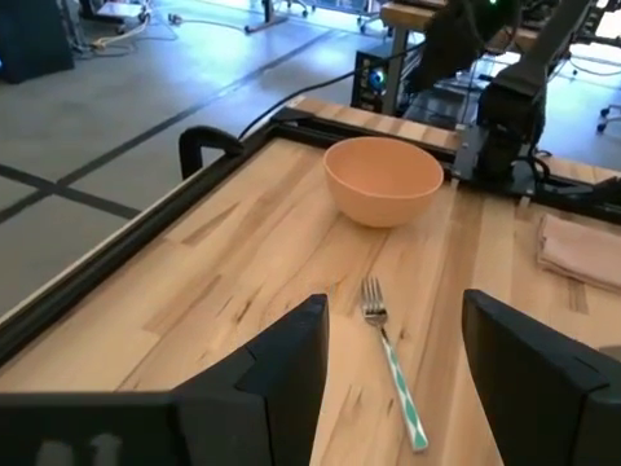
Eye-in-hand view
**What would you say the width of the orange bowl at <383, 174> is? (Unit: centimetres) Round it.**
14 cm.

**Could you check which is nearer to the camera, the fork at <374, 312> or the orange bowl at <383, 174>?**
The fork.

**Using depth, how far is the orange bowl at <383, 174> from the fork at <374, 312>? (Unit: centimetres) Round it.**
23 cm.

